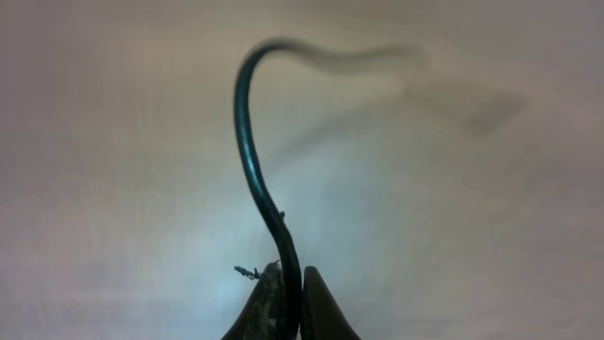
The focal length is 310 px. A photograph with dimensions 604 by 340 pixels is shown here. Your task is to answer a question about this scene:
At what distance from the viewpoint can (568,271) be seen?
259 millimetres

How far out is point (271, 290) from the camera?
7.4cm

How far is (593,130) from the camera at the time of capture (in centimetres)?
29.7

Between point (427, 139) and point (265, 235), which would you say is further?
point (427, 139)

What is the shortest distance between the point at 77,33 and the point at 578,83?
502 mm

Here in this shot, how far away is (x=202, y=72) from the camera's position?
0.290m

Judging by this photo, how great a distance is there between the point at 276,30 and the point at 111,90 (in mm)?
166

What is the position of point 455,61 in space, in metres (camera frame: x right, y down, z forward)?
(0.158, -0.108, 0.309)

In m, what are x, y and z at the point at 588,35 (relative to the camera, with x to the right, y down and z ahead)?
(0.310, -0.142, 0.326)

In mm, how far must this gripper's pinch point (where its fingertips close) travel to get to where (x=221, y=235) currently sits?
169

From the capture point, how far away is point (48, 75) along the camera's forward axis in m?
0.280

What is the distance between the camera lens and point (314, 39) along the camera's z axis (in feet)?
1.005

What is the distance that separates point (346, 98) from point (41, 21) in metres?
0.305

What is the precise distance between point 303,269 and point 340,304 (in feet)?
0.129

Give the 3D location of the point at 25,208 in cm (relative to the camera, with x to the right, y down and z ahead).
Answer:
(-22.4, 3.3, 24.7)

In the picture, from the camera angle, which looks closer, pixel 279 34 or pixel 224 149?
pixel 224 149

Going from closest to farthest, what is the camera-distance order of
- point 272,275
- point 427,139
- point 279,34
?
point 272,275, point 427,139, point 279,34

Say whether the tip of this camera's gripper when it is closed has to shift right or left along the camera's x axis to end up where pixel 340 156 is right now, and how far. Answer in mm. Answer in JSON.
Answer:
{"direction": "right", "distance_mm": 37}

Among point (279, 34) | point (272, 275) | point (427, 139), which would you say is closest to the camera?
point (272, 275)

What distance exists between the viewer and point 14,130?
26.4 centimetres

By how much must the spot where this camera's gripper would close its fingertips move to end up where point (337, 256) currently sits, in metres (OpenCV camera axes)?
(0.031, 0.038, 0.156)

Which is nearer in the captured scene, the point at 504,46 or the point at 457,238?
the point at 457,238

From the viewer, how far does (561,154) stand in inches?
11.34

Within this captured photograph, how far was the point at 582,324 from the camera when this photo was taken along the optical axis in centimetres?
24.8

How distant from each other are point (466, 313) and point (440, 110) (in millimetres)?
178

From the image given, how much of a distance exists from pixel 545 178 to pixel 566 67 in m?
0.129

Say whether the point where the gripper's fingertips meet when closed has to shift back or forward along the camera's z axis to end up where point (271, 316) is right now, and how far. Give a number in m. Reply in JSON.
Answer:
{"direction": "back", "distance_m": 0.033}
